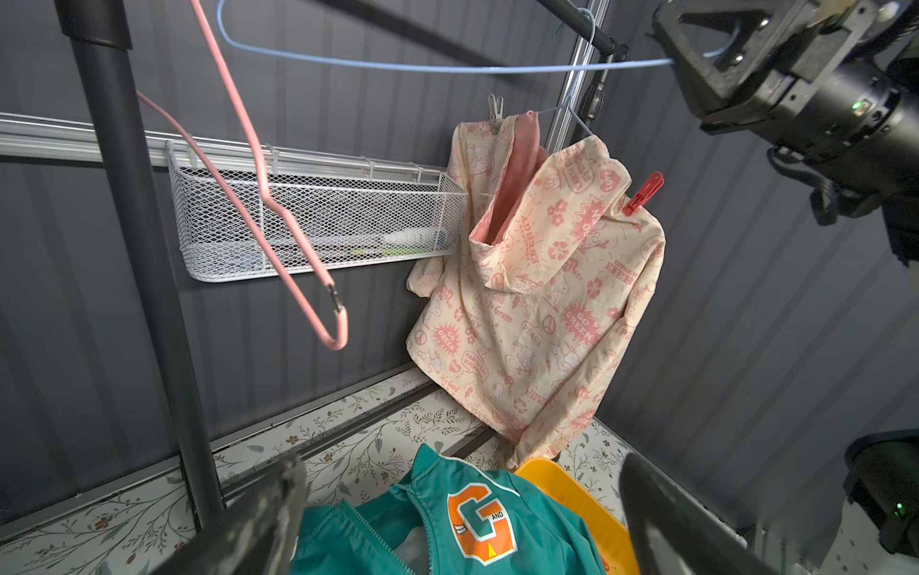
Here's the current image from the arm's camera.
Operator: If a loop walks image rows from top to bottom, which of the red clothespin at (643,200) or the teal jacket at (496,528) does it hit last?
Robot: the teal jacket
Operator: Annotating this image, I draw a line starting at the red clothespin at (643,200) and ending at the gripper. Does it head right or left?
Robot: left
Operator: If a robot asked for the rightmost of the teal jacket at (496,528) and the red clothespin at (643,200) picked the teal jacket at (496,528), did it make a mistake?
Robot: yes
